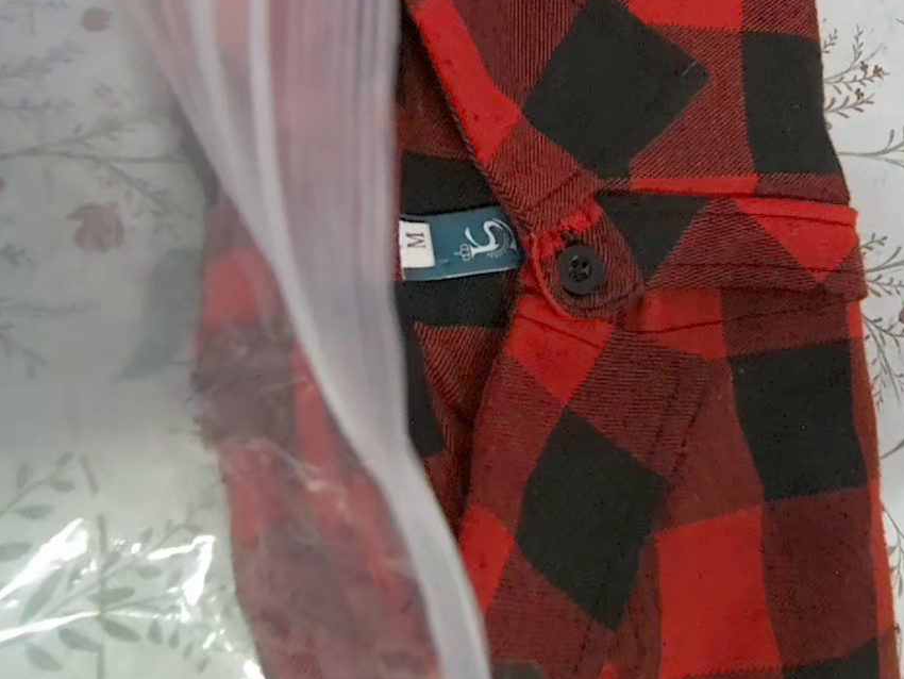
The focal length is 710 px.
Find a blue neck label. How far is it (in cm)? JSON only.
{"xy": [450, 246], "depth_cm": 17.2}
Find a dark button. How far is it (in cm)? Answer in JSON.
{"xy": [578, 264], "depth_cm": 17.6}
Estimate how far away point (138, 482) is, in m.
0.162
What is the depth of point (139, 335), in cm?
16.5
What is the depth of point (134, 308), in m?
0.165
